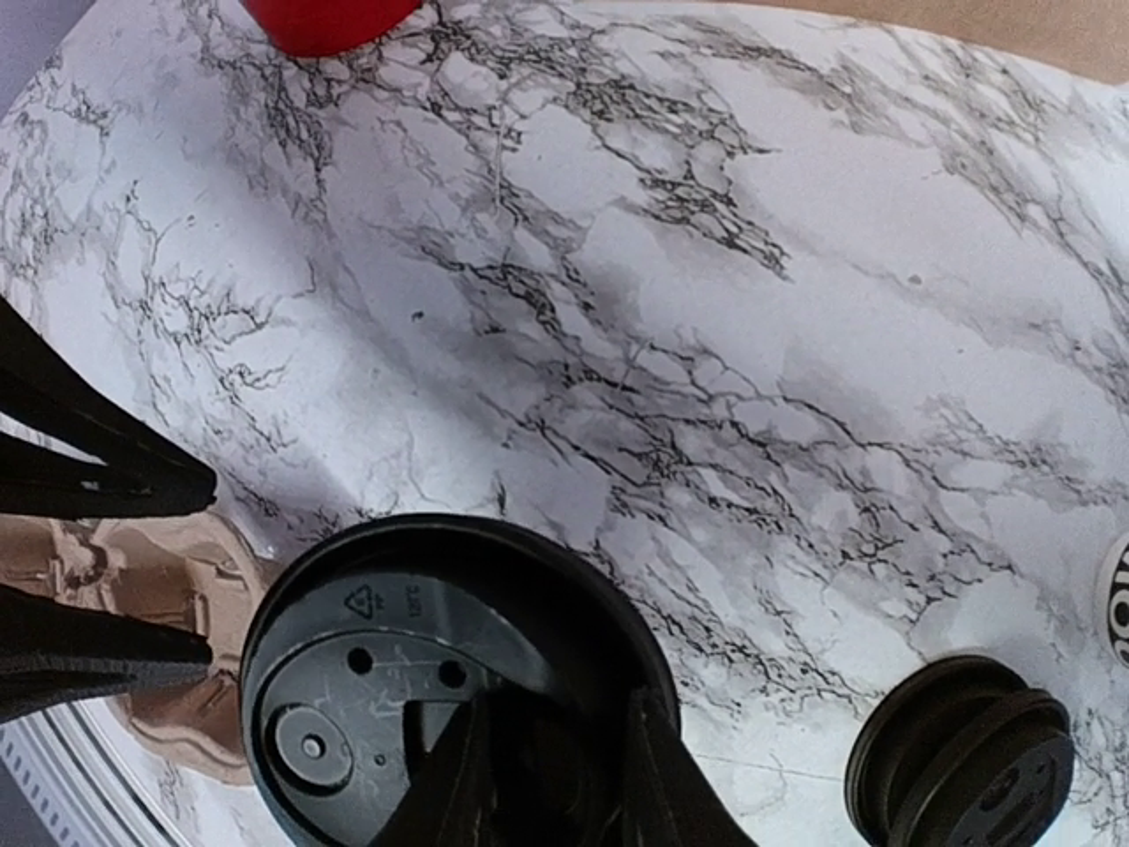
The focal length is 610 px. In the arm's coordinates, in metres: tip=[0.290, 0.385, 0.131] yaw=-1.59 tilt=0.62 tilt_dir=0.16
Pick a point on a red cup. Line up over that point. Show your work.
Red cup: at (304, 27)
Spot straight below the gripper: (556, 726)
Gap right in the image ≈ -0.133 m
Gap up in the image ≈ 0.265 m
Image right, in the arm's axes = (cos(yaw), sin(yaw)) = (cos(-1.59), sin(-1.59)) = (-0.019, -1.000)
Image up, in the arm's axes = (-sin(yaw), cos(yaw)) = (1.000, -0.019)
Move = gap right × image right + gap up × image up = -0.133 × (-0.019, -1.000) + 0.265 × (1.000, -0.019) = (0.268, 0.128) m
Target = tip + move = (0.290, 0.385) + (0.268, 0.128) = (0.558, 0.513) m
Length of the move = √(0.268² + 0.128²) = 0.297 m
Lined up before the move (within 0.02 m)? 0.297 ≥ 0.02, so no
